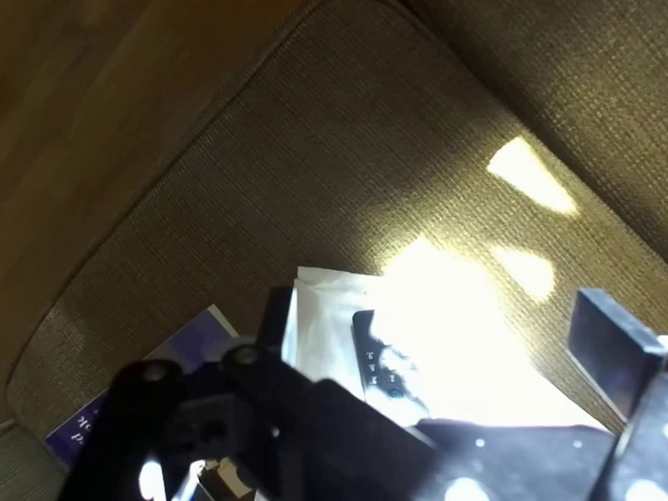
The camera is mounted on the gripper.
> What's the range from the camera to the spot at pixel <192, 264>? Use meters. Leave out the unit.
0.433
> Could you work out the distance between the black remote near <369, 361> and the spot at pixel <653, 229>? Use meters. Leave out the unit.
0.225
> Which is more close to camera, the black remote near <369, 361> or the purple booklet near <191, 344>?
black remote
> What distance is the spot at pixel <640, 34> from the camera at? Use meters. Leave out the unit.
0.332
